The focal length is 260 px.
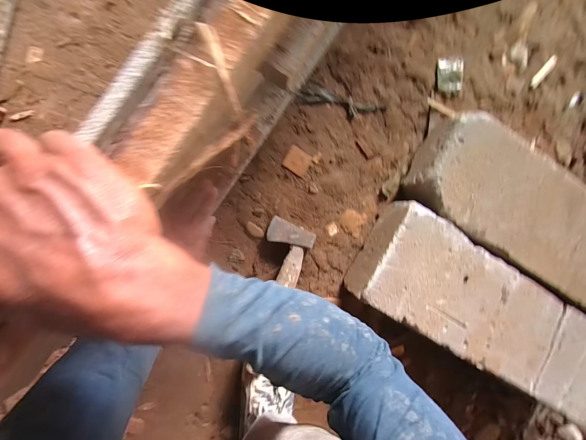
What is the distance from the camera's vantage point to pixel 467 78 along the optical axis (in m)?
0.565

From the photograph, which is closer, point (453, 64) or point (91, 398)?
point (91, 398)

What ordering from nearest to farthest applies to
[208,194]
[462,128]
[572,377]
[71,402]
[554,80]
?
[71,402]
[208,194]
[462,128]
[572,377]
[554,80]

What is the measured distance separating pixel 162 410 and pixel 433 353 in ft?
1.841

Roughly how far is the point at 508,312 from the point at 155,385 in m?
0.682

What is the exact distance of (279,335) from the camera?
0.646ft

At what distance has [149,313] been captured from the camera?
142 mm

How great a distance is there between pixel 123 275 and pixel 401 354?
0.623 metres

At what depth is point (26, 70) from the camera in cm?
46.7

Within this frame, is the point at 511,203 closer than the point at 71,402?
No

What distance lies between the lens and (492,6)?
56.2cm

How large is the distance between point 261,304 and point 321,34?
322 millimetres

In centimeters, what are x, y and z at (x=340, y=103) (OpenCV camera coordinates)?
(9.7, -23.8, 53.7)

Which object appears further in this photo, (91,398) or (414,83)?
(414,83)

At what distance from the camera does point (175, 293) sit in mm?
155

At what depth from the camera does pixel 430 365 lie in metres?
0.574

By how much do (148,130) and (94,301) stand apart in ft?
0.367

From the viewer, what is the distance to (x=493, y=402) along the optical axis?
2.021 ft

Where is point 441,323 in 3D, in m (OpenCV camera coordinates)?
(0.270, 0.188, 0.475)

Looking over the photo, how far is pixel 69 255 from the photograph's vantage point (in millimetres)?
129

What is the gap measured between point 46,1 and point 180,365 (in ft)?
2.310

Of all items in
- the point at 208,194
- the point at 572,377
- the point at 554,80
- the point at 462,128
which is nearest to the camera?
the point at 208,194

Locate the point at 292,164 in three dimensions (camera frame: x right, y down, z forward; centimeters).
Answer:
(-0.2, -10.8, 51.3)
